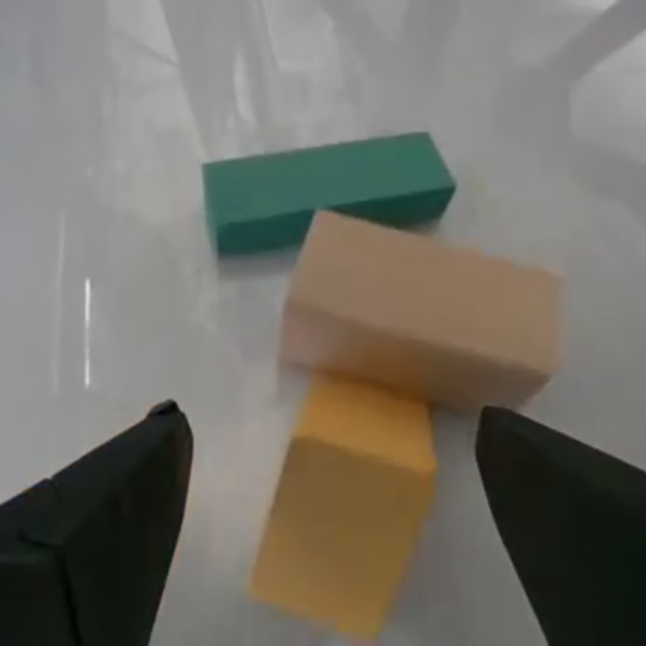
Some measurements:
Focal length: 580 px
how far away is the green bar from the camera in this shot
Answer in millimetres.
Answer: approximately 166 mm
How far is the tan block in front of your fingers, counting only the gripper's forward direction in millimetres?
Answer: approximately 23 mm
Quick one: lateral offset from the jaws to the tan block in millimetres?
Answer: 21 mm right
